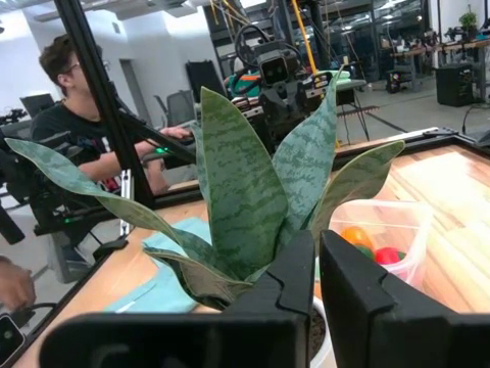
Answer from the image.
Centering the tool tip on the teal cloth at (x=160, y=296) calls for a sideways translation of 17.6 cm left.
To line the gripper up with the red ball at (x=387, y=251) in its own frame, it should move 9.2 cm right and 13.0 cm down.
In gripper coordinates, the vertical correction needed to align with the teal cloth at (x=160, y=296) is 23.0 cm down.
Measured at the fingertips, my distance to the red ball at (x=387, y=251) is 26.0 cm.
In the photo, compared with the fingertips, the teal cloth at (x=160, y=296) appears lower.
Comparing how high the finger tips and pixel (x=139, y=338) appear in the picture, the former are higher.
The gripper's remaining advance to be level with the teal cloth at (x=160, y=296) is 25.5 cm.
